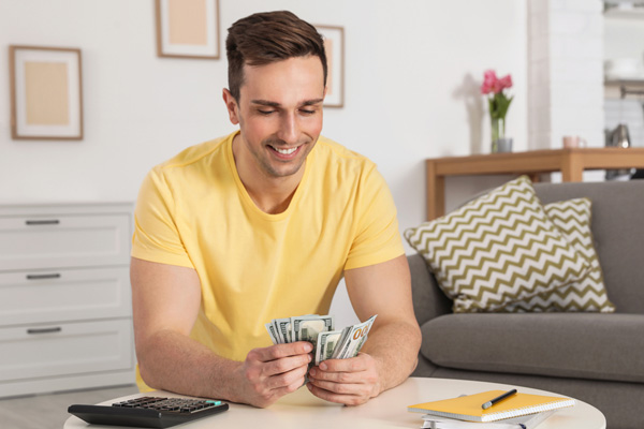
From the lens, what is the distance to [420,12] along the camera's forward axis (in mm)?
5074

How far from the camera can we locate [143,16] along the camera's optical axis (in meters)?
4.39

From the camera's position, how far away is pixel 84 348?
3.84 metres

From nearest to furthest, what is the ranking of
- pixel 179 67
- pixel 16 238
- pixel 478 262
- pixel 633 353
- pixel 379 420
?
1. pixel 379 420
2. pixel 633 353
3. pixel 478 262
4. pixel 16 238
5. pixel 179 67

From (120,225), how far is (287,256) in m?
2.35

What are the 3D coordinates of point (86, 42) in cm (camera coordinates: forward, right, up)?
(429, -123, 90)

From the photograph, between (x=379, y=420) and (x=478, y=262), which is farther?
(x=478, y=262)

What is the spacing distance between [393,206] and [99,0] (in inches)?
119

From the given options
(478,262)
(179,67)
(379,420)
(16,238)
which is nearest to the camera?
(379,420)

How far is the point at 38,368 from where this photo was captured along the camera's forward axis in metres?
3.76

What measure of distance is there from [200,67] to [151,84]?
0.29 metres

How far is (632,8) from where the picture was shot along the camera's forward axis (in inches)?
264

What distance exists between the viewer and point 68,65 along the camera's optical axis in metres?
4.23

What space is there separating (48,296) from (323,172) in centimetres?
242

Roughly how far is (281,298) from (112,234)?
2354mm

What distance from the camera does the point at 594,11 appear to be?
521 cm

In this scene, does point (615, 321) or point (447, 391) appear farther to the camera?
point (615, 321)

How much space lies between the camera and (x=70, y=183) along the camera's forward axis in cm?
425

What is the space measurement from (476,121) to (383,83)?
27.1 inches

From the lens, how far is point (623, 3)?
20.6 ft

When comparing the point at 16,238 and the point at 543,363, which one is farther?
the point at 16,238

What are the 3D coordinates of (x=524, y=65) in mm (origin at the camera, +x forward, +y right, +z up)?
(5309, 1312, 964)

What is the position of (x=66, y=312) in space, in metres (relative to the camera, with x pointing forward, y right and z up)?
(3.82, -1.19, -0.46)
